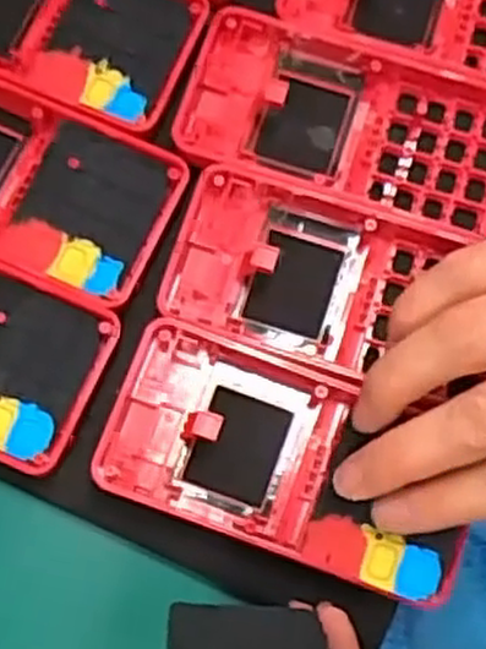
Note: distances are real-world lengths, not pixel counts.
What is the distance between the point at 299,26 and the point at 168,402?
14.9 centimetres

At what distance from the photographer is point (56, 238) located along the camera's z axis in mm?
324

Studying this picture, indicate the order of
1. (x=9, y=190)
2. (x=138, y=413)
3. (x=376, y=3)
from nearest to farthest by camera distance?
(x=138, y=413), (x=9, y=190), (x=376, y=3)

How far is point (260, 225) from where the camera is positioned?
1.097 ft

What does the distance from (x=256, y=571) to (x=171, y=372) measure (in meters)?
0.073

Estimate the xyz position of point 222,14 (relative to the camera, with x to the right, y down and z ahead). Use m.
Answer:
(-0.008, -0.114, 0.350)

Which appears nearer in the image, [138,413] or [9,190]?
[138,413]

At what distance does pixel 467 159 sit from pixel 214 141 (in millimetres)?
94

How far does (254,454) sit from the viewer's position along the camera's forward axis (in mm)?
307

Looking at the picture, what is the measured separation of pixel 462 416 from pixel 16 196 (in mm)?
180

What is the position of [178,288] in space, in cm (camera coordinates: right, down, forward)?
(-2.3, -1.2, 32.2)

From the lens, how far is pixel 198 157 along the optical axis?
0.331 metres

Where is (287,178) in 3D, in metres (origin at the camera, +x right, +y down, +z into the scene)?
(0.016, -0.052, 0.333)

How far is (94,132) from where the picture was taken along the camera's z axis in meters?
0.335

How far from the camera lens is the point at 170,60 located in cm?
35.0

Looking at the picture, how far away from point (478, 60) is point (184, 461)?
19.1 centimetres

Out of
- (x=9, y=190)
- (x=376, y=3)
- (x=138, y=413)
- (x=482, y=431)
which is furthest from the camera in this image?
(x=376, y=3)

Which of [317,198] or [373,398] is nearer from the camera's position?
[373,398]

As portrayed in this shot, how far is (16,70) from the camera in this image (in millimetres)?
351

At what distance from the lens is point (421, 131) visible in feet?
1.144

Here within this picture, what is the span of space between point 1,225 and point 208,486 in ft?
0.392

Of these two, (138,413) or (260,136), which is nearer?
(138,413)

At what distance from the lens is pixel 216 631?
24.9 cm
